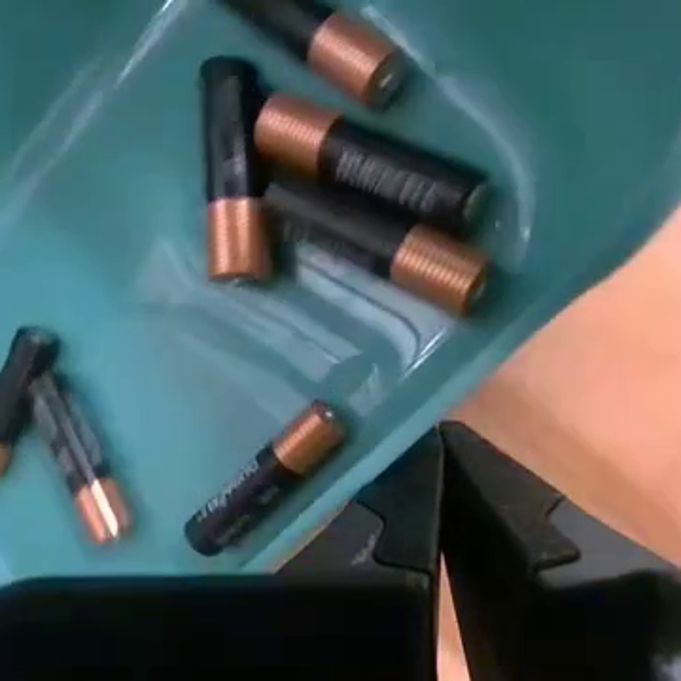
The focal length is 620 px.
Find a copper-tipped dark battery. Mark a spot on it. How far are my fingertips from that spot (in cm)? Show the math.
Where the fingertips would meet: pixel (445, 446), depth ≈ 10.9 cm
Copper-tipped dark battery: pixel (309, 441), depth ≈ 12.7 cm
Ahead = object depth − fingertip depth = 12.7 − 10.9 = 1.8 cm
Right of the fingertips ≈ -2.6 cm
Down from the fingertips ≈ 0.2 cm
Straight-line distance = √(ahead² + right² + down²) = √(1.8² + (-2.6)² + 0.2²) = 3.2 cm
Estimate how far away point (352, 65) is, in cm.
12.4
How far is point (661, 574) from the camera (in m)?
0.04
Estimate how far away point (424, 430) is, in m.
0.10
